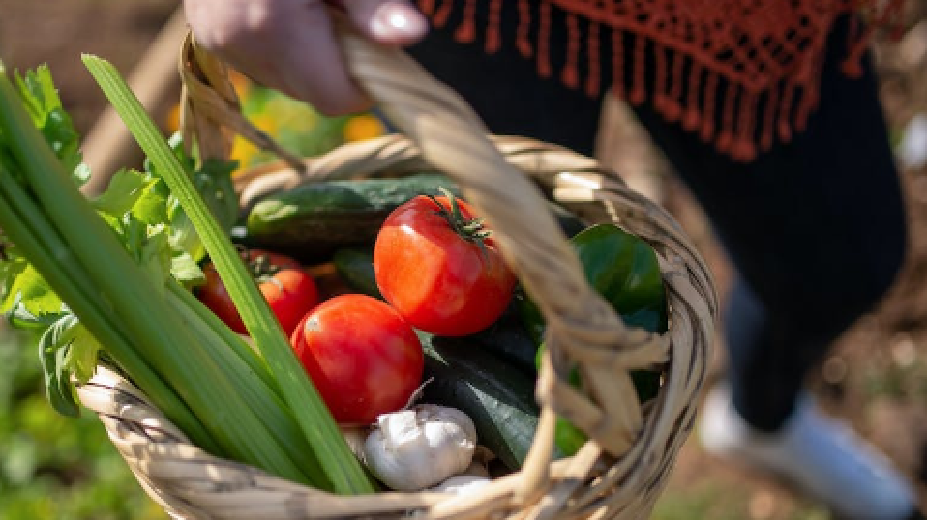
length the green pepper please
It's about 13.0 cm long.
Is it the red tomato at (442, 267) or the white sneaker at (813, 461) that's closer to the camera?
The red tomato is the nearer one.
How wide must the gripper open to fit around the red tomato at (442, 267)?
My estimate is 8.9 cm.
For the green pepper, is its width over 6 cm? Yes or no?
yes
